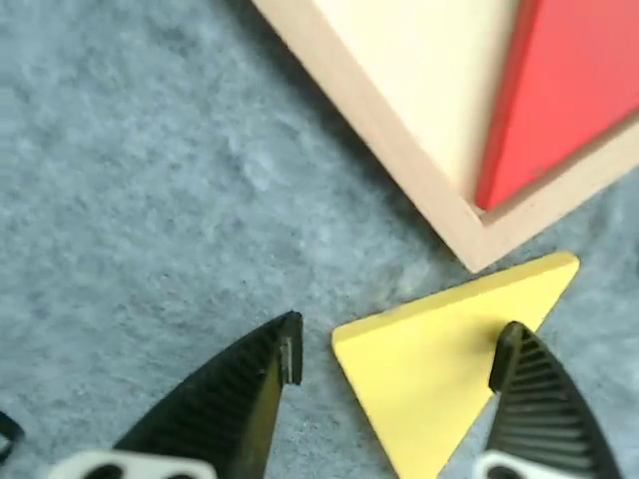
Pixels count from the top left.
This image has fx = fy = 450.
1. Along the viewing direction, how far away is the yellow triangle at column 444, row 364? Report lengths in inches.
Around 5 in.
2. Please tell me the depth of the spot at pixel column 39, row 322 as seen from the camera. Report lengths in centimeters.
Around 13 cm.
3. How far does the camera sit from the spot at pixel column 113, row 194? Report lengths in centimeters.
Around 12 cm.
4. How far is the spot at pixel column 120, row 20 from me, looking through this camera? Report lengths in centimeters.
Around 10 cm.
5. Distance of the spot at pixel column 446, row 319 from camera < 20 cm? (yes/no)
Yes.
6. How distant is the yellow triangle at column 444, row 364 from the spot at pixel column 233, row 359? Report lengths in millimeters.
Around 61 mm.
